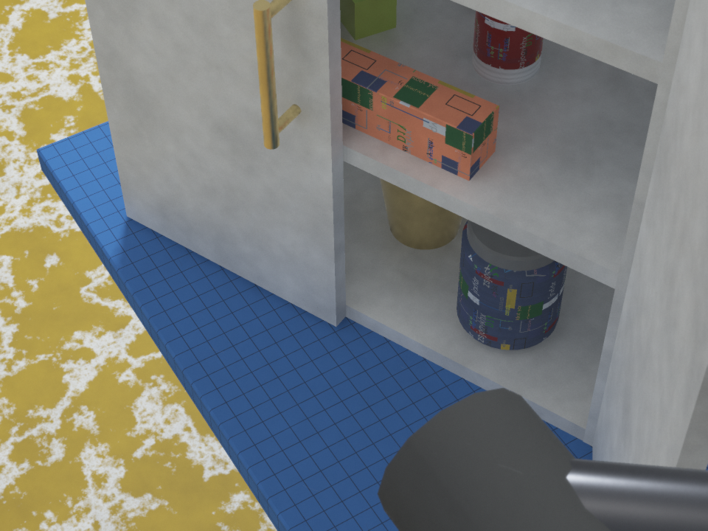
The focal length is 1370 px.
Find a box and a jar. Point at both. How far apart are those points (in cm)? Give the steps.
Box: pixel (417, 112), depth ~ 93.5 cm
Jar: pixel (507, 290), depth ~ 101.8 cm
Offset in the image plane ~ 14.2 cm
Depth offset = 101.8 - 93.5 = 8.3 cm
Straight-line distance = sqrt(offset in the image plane**2 + depth offset**2) = sqrt(14.2**2 + 8.3**2) = 16.4 cm
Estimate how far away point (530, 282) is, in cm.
101.1
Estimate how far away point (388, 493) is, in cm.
49.3
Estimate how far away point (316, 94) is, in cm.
93.1
